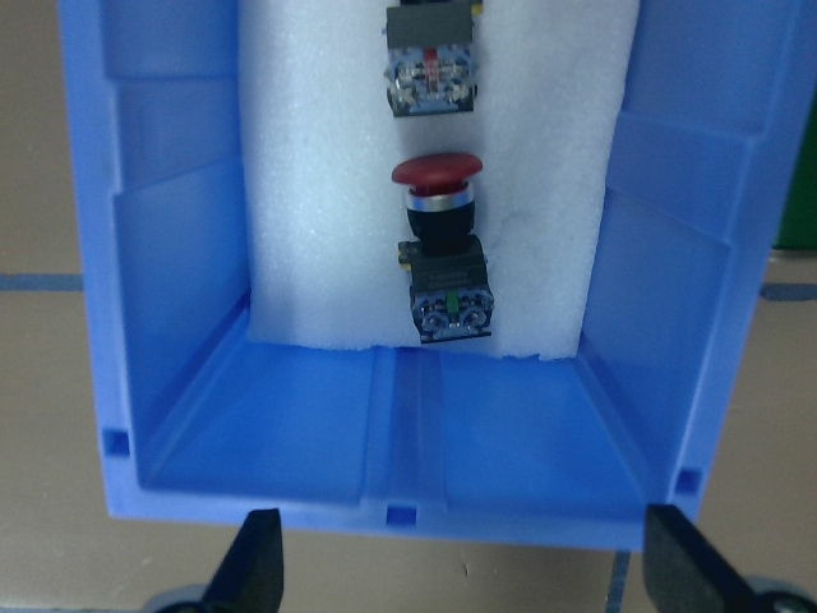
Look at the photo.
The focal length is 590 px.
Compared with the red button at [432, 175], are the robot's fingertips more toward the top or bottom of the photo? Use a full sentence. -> The robot's fingertips are nearer the bottom of the photo than the red button at [432, 175].
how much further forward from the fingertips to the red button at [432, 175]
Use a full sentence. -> The approach-axis offset between the TCP and the red button at [432, 175] is 0.094 meters.
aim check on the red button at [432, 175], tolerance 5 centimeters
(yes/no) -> No.
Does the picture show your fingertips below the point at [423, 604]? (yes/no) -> No.
